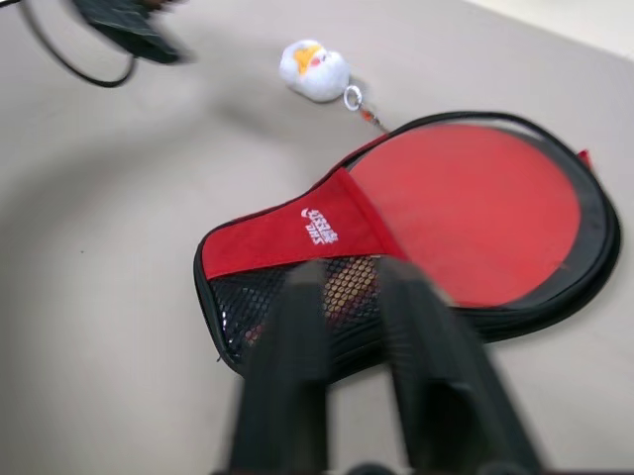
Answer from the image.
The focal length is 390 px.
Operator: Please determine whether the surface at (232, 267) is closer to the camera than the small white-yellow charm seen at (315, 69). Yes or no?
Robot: yes
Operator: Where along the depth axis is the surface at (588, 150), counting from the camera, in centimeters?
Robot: 30.8 cm
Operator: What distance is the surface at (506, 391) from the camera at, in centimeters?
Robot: 6.4 cm
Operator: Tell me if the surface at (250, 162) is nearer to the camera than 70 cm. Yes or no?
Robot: yes
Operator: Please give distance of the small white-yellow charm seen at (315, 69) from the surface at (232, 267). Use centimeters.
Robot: 20.0 cm
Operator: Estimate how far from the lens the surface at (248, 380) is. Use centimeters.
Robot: 6.7 cm
